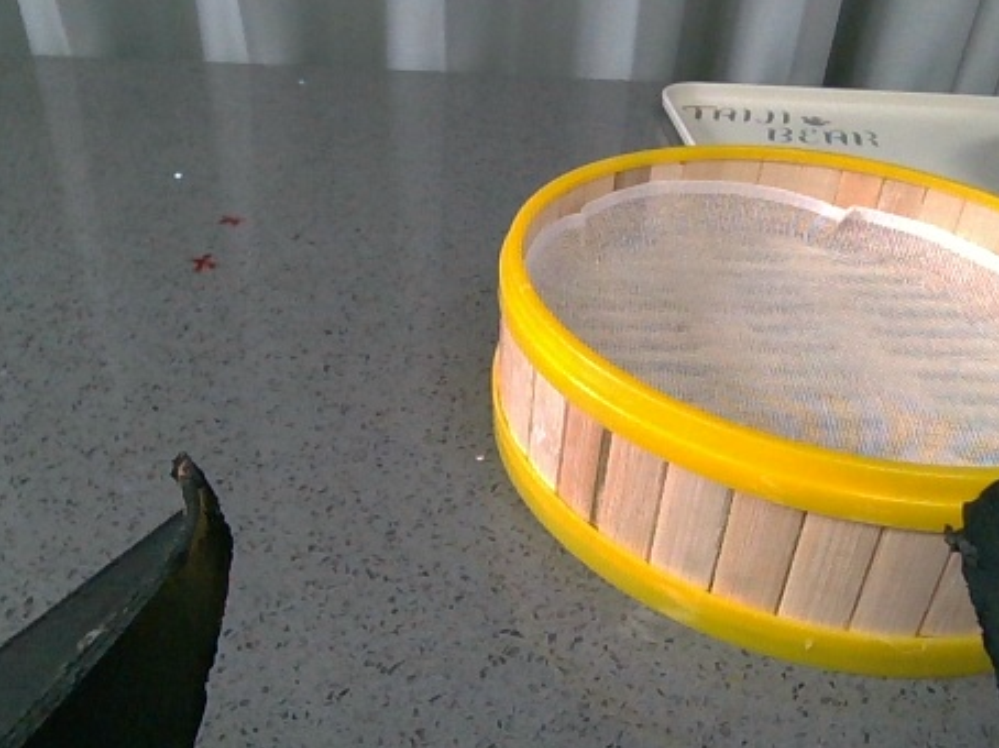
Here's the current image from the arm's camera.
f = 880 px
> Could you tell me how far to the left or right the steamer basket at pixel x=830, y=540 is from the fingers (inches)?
Right: 2.7 in
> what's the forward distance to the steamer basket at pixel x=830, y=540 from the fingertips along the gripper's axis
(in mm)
Approximately 80 mm
